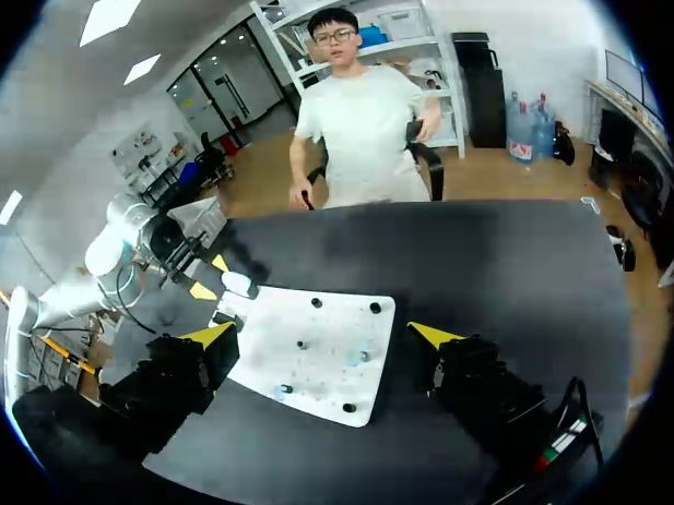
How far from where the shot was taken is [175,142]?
11.699 feet

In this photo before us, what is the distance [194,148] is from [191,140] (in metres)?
0.230

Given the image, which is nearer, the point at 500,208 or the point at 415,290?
the point at 415,290

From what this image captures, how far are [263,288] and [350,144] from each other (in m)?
0.668

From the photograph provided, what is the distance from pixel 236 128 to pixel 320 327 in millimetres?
5116

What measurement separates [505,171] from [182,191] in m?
3.701

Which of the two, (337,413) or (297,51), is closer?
(337,413)

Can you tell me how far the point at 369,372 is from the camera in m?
0.226

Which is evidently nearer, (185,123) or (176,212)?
(176,212)

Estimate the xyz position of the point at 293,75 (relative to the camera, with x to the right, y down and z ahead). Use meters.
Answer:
(-0.332, -1.392, 1.404)

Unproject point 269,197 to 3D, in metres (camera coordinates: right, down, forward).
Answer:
(-0.687, -0.555, 2.242)

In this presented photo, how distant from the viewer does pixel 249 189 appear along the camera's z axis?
259.5cm

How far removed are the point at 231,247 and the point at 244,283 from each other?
0.196 m

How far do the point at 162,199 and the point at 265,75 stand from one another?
9.618ft

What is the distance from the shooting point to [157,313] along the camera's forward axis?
44.0 centimetres

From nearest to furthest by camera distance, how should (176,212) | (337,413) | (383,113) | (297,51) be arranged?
1. (337,413)
2. (176,212)
3. (383,113)
4. (297,51)

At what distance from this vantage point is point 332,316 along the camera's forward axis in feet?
0.942

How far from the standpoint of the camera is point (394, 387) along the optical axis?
21.0cm

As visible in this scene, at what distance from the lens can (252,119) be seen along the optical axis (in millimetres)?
3921

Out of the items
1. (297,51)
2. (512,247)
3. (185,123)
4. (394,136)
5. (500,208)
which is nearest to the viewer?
(512,247)

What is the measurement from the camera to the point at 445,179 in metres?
1.506

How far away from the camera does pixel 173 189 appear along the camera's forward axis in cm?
330.2

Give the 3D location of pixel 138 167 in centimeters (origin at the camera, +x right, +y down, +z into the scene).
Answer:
(-367.9, -156.6, 287.9)
